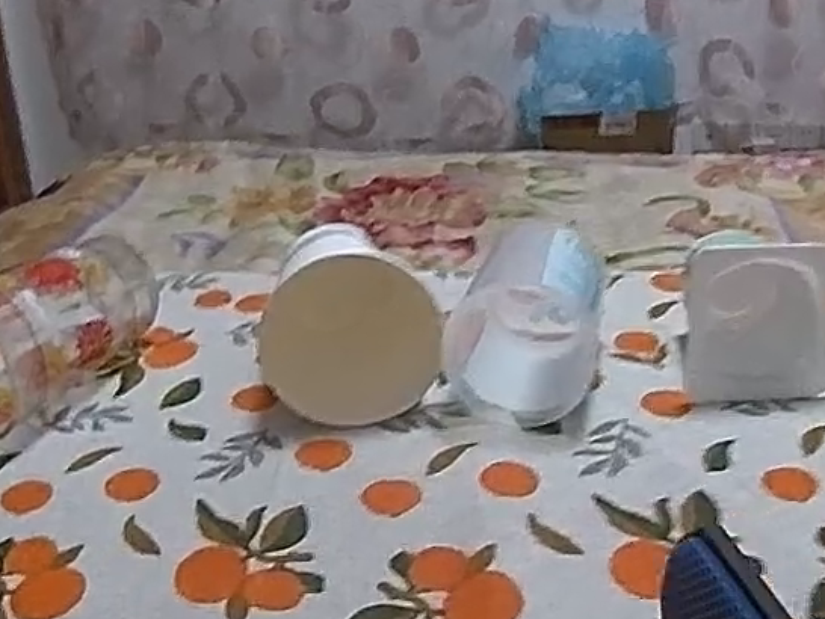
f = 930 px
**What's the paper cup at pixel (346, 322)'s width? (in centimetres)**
7.3 centimeters

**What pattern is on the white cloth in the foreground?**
The white cloth is printed with orange fruits and green leaves.

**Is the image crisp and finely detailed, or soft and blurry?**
The image is soft and somewhat blurry, with little fine detail.

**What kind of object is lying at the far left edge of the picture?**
A clear container with red decorations

